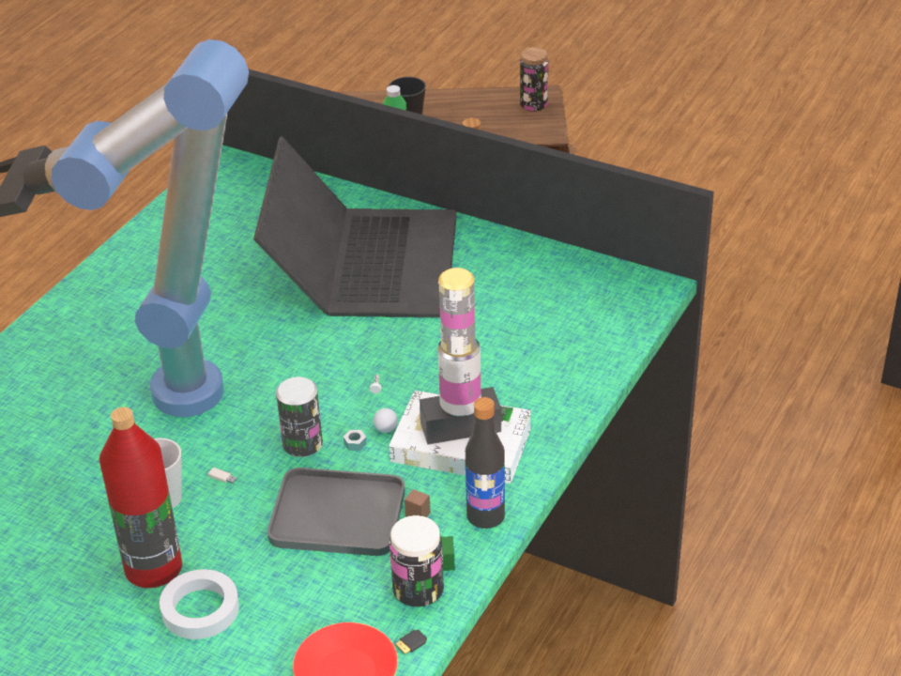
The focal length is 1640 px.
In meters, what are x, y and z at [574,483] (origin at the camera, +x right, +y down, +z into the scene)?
(0.263, 0.307, 3.466)

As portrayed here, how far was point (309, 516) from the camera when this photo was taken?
8.354 ft

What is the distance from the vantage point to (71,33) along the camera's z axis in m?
5.58

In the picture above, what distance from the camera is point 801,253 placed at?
4.51 metres

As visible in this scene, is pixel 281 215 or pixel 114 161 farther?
pixel 281 215

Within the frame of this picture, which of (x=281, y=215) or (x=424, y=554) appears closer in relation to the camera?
(x=424, y=554)

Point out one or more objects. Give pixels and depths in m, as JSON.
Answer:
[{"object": "jar", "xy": [416, 561], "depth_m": 2.334}, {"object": "ball", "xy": [385, 420], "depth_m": 2.668}]

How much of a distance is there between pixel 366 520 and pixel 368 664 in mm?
283

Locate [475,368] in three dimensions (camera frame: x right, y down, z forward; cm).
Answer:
(3.9, 4.7, 253.6)

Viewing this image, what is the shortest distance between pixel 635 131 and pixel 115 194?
1.58 m

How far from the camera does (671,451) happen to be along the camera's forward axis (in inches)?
128.81

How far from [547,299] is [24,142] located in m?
2.63

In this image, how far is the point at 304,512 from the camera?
255.4 cm

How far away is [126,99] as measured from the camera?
5.24 m

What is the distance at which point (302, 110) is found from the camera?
3.21m

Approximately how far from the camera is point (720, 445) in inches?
154.81

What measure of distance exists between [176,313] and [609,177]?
0.84m

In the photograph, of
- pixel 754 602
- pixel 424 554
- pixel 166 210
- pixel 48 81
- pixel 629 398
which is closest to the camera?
pixel 424 554
